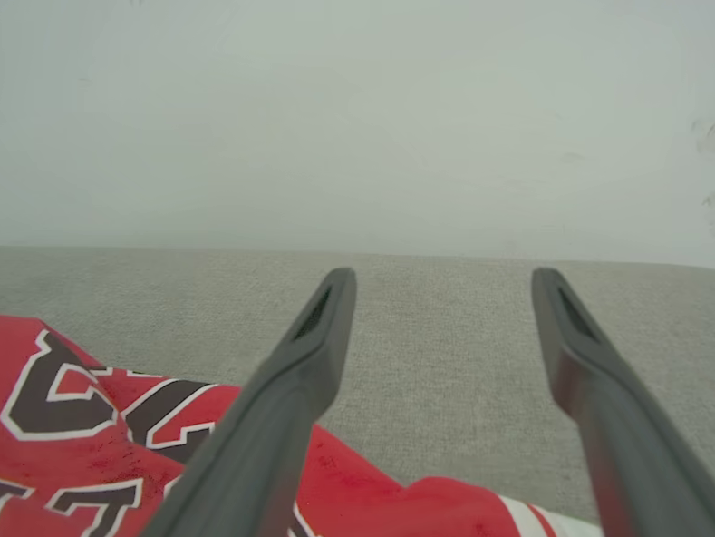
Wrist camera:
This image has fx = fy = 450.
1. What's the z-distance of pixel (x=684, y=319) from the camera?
32.2 centimeters
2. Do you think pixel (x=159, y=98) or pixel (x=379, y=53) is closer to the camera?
pixel (x=379, y=53)
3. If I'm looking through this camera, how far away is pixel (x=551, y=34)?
48.2 centimeters
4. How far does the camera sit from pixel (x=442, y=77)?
53.3 centimeters
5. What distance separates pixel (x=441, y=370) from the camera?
28.8 centimeters
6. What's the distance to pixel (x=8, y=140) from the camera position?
71.2 centimeters
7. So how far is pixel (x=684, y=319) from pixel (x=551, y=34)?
36.2 centimeters
